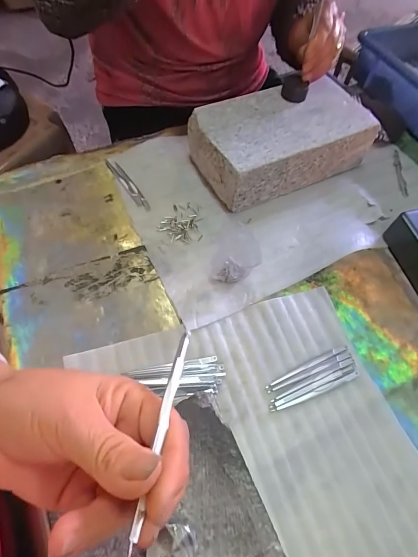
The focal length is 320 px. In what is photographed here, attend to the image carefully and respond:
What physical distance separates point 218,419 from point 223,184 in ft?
0.999

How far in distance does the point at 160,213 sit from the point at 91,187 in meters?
0.117

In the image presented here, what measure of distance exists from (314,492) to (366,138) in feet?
1.524

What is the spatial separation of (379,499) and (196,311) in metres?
0.258

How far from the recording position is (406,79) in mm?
587

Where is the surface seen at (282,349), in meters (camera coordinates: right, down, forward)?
(0.085, 0.082, 0.370)

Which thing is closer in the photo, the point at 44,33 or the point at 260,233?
the point at 260,233

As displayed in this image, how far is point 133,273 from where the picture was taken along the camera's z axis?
16.09 inches

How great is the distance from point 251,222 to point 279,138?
0.117m

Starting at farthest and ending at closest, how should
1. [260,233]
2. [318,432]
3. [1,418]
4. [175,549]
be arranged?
1. [260,233]
2. [318,432]
3. [175,549]
4. [1,418]

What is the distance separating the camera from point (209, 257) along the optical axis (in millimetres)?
416

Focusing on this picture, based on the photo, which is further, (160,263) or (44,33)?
(44,33)

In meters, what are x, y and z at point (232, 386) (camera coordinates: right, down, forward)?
(0.026, 0.117, 0.346)

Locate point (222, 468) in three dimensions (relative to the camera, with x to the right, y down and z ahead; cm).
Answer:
(1.1, 15.4, 25.9)

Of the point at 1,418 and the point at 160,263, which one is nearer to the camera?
the point at 1,418

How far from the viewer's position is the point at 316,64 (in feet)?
1.462

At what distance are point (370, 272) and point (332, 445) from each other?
0.227 metres

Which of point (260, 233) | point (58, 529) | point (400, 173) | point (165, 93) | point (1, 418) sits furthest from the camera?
point (165, 93)

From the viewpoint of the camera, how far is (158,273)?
1.346ft

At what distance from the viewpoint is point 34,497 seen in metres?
0.169

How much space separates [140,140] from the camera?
507 millimetres

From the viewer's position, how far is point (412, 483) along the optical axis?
313 millimetres

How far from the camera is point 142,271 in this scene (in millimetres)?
411
